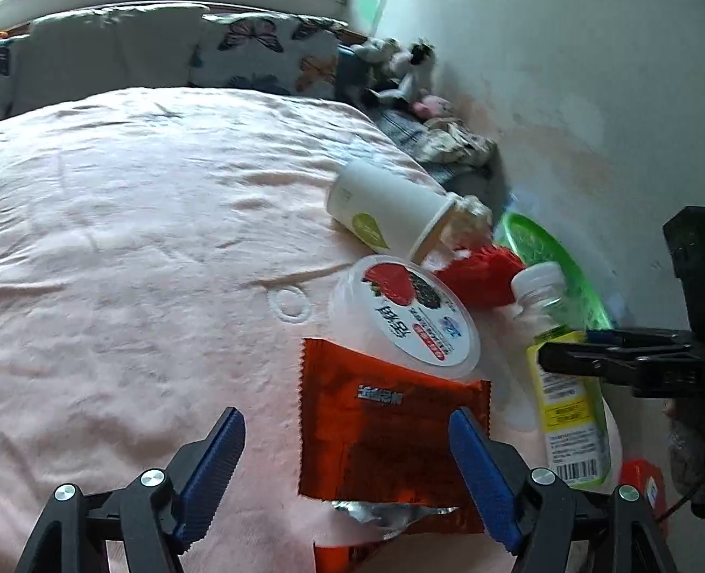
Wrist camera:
**Estimate depth: the point at (465, 514). Report lengths in centimetres. Number only.**
12.8

**between the point at (566, 85) and the red wrapper near (389, 428) which is further from camera**
point at (566, 85)

**For this image, determine the depth of the point at (154, 161). Report lengths in centimetres. Number only.**
23.8

**Which is more close to camera, the point at (195, 383) or the point at (319, 113)?**
point at (195, 383)

**Need depth of the point at (541, 85) from the camera. Report lengths in centimetres. Number only.**
88.5

**what is distance between the red wrapper near (389, 428) and the point at (465, 514)
Report lengths in centimetres. Number only.**
6.7

